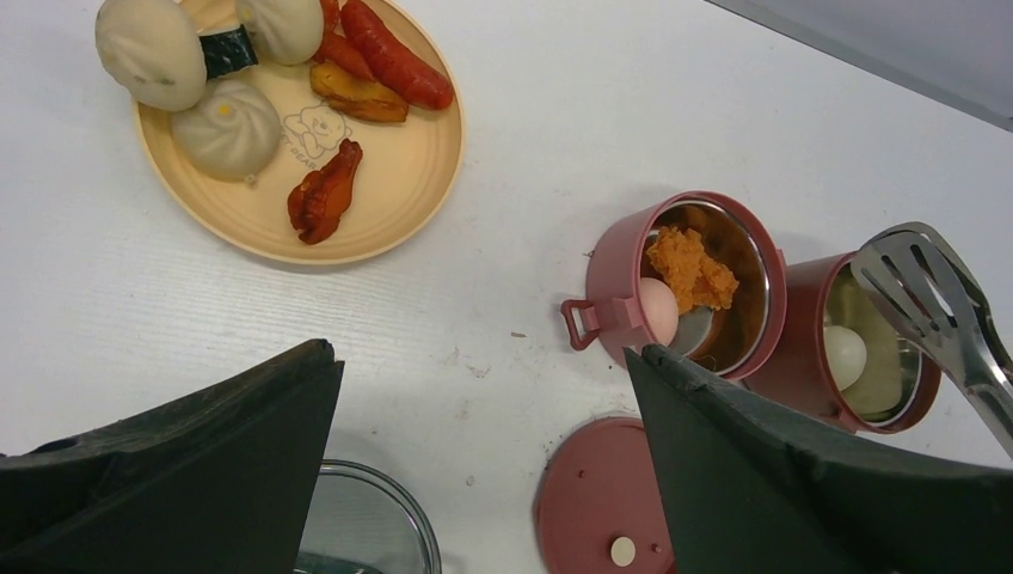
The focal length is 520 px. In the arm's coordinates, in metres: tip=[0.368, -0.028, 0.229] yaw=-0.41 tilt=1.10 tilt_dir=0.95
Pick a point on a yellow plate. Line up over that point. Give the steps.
Yellow plate: pixel (412, 152)
Going straight down, the gripper lands at: (374, 369)
Error right in the image ≈ 0.018 m
Error up in the image ≈ 0.155 m
Image right, in the arm's axes = (cos(yaw), sin(yaw)) = (cos(-0.41), sin(-0.41)) = (0.917, -0.399)
Image up, in the arm's axes = (-sin(yaw), cos(yaw)) = (0.399, 0.917)
Move = error right · image right + error up · image up = 0.018 · (0.917, -0.399) + 0.155 · (0.399, 0.917) = (0.078, 0.135) m
Goal = tip + move = (0.368, -0.028) + (0.078, 0.135) = (0.446, 0.107) m
Distance to move = √(0.078² + 0.135²) = 0.156 m
Lined up before the move (within 0.02 m)? 0.156 ≥ 0.02, so no
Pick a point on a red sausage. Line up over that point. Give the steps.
Red sausage: pixel (403, 72)
Going straight down, the gripper lands at: (374, 369)
Error right in the image ≈ 0.003 m
Error up in the image ≈ 0.198 m
Image right, in the arm's axes = (cos(yaw), sin(yaw)) = (cos(-0.41), sin(-0.41)) = (0.917, -0.399)
Image up, in the arm's axes = (-sin(yaw), cos(yaw)) = (0.399, 0.917)
Move = error right · image right + error up · image up = 0.003 · (0.917, -0.399) + 0.198 · (0.399, 0.917) = (0.082, 0.180) m
Goal = tip + move = (0.368, -0.028) + (0.082, 0.180) = (0.450, 0.152) m
Distance to move = √(0.082² + 0.180²) = 0.198 m
Lined up before the move (within 0.02 m)? 0.198 ≥ 0.02, so no
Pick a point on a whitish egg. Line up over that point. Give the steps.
Whitish egg: pixel (846, 349)
Going straight down, the gripper lands at: (374, 369)
Error right in the image ≈ 0.407 m
Error up in the image ≈ 0.023 m
Image right, in the arm's axes = (cos(yaw), sin(yaw)) = (cos(-0.41), sin(-0.41)) = (0.917, -0.399)
Image up, in the arm's axes = (-sin(yaw), cos(yaw)) = (0.399, 0.917)
Move = error right · image right + error up · image up = 0.407 · (0.917, -0.399) + 0.023 · (0.399, 0.917) = (0.382, -0.141) m
Goal = tip + move = (0.368, -0.028) + (0.382, -0.141) = (0.750, -0.169) m
Distance to move = √(0.382² + (-0.141)²) = 0.407 m
Lined up before the move (within 0.02 m)? 0.407 ≥ 0.02, so no
